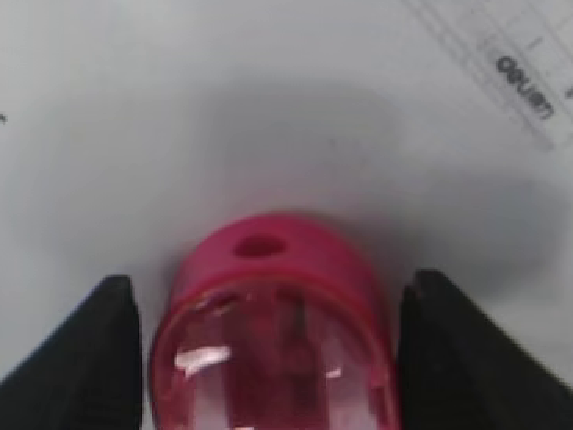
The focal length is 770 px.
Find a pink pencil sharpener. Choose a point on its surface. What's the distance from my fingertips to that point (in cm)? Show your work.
Where the fingertips would meet: at (267, 296), depth: about 12.1 cm
Pink pencil sharpener: at (274, 361), depth: about 11.1 cm
Ahead = object depth - fingertip depth = 11.1 - 12.1 = -1.0 cm
Right of the fingertips: about 0.1 cm
Down from the fingertips: about 0.7 cm
Straight-line distance = sqrt(ahead^2 + right^2 + down^2) = sqrt((-1.0)^2 + 0.1^2 + 0.7^2) = 1.2 cm
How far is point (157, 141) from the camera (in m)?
0.118
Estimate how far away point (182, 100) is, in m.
0.115
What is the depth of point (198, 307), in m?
0.107
